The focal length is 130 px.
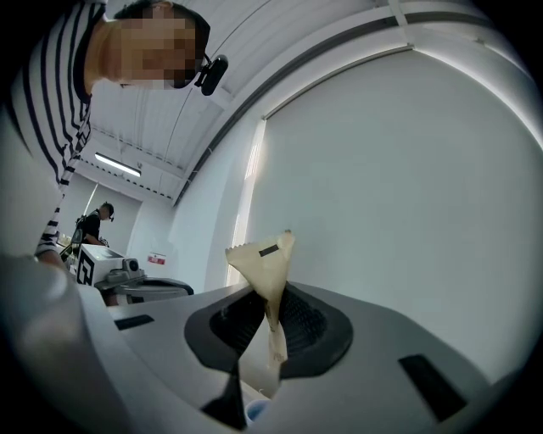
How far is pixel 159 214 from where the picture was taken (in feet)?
10.52

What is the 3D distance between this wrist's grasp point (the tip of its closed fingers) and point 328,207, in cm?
38.5

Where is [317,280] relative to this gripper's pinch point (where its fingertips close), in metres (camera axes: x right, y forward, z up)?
(0.146, 0.254, -0.143)

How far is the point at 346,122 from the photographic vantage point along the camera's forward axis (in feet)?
1.57

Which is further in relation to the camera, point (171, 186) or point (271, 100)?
point (171, 186)

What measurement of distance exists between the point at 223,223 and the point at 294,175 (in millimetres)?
426

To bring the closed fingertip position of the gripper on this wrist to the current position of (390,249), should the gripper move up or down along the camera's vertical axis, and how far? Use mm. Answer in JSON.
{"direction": "down", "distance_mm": 31}

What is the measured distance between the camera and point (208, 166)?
1.51m

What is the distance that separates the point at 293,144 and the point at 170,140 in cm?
227.1

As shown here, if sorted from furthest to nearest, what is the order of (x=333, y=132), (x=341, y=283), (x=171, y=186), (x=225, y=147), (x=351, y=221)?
1. (x=171, y=186)
2. (x=225, y=147)
3. (x=333, y=132)
4. (x=351, y=221)
5. (x=341, y=283)

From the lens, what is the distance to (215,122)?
1.30 metres

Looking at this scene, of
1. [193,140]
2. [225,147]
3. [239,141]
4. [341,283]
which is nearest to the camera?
[341,283]

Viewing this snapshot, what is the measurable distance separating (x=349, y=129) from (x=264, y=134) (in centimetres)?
78.8

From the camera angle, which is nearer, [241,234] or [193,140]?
[241,234]

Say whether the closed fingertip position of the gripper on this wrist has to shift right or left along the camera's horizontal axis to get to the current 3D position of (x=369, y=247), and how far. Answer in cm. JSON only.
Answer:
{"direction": "right", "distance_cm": 27.3}

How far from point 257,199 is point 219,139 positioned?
5.113ft

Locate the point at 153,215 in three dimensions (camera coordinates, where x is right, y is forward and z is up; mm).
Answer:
(-3636, 3095, 55)

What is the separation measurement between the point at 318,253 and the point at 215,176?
0.99m

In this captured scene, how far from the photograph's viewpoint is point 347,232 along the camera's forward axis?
0.35 metres

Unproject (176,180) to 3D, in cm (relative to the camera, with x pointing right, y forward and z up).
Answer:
(-239.0, 266.4, 92.7)

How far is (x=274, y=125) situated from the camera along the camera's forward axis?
961 millimetres

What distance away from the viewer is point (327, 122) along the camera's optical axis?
1.840 ft

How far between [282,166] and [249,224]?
1.192 feet

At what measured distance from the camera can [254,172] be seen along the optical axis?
2.766ft

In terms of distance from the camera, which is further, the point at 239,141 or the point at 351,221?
the point at 239,141

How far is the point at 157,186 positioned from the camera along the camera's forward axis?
115.20 inches

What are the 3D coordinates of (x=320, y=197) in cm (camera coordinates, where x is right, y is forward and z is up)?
(17.7, 45.8, 7.3)
